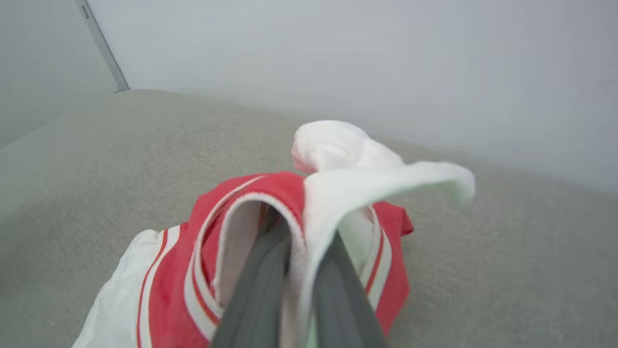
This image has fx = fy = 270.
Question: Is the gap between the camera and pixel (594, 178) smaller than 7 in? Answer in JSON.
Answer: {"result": false}

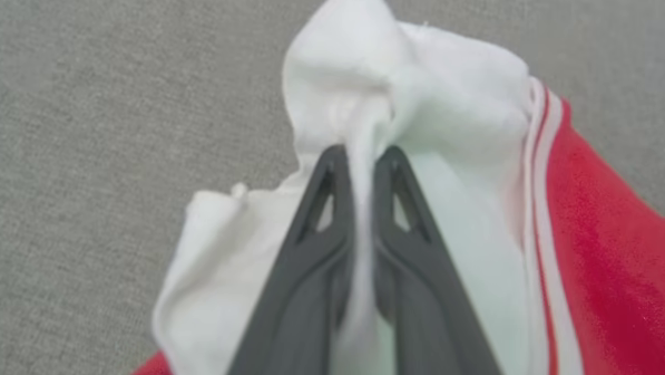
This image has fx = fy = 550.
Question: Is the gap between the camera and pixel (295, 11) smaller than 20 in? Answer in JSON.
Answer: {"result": true}

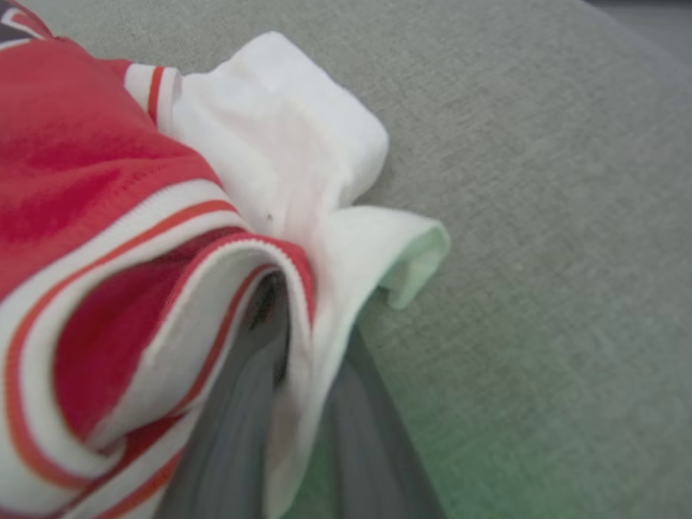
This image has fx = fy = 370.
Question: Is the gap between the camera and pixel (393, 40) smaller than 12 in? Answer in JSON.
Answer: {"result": true}

